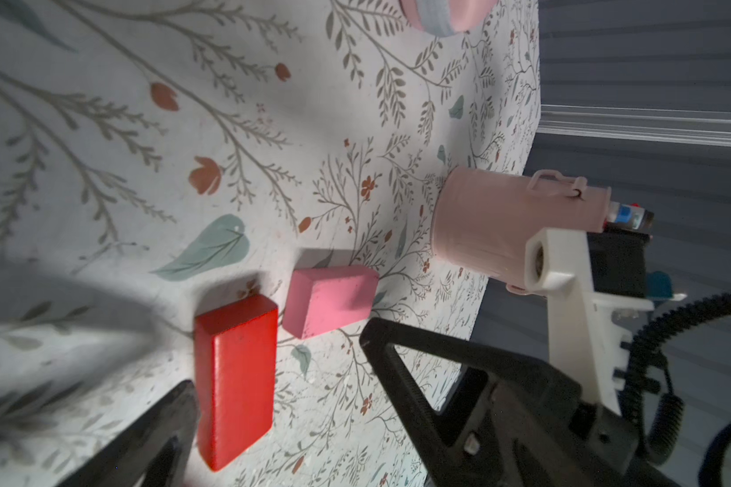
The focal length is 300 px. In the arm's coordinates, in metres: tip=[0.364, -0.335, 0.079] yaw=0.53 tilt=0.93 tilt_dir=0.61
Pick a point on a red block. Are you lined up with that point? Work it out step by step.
Red block: pixel (237, 376)
Going straight down, the gripper lands at: (264, 339)
Error right in the image ≈ -0.013 m
Error up in the image ≈ -0.007 m
Image right, in the arm's axes = (cos(yaw), sin(yaw)) = (cos(0.53), sin(0.53)) = (0.863, 0.506)
Image up, in the arm's axes = (-sin(yaw), cos(yaw)) = (-0.506, 0.863)
Move = error right × image right + error up × image up = -0.013 × (0.863, 0.506) + (-0.007) × (-0.506, 0.863) = (-0.008, -0.013) m
Goal = tip + move = (0.364, -0.335) + (-0.008, -0.013) = (0.356, -0.348) m
Distance to move = √((-0.008)² + (-0.013)²) = 0.015 m
Lined up (within 0.02 m)? 0.015 < 0.02, so yes
